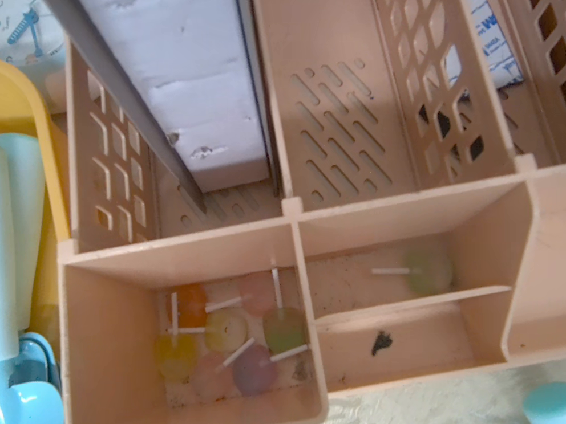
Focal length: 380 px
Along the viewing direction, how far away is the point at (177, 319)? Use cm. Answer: I'd estimate 20.0 cm.
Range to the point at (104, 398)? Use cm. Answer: 13.8 cm from the camera.
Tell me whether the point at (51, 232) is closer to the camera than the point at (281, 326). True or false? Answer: false
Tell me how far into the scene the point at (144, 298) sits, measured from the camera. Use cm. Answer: I'd estimate 19.0 cm.
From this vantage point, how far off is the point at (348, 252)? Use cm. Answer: It's 19.6 cm away.
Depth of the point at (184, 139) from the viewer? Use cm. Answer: The camera is 17.5 cm from the point at (184, 139).
